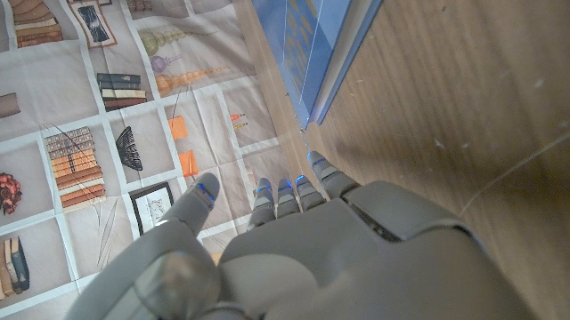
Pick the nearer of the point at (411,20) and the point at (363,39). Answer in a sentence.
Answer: That would be the point at (411,20).
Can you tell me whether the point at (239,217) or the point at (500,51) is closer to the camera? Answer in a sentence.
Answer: It looks like the point at (500,51) is nearer.
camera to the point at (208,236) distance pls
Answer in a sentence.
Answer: The depth is 20.8 inches.
